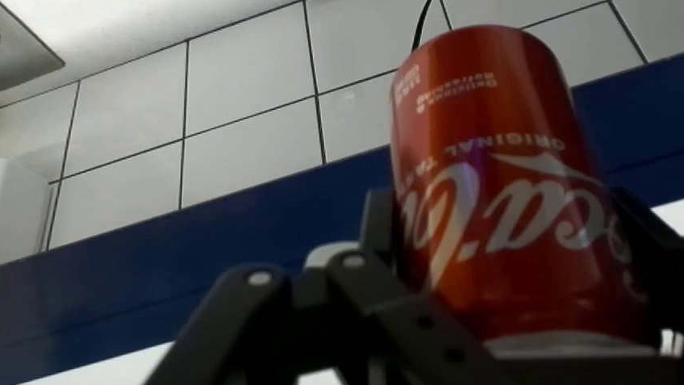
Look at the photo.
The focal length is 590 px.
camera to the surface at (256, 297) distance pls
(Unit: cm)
11.2 cm
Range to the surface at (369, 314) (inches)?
4.0 in
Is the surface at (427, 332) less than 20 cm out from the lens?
Yes
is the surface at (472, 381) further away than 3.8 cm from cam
Yes
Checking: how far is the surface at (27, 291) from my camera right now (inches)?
13.3 in
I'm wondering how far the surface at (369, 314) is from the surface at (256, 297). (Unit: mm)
24 mm
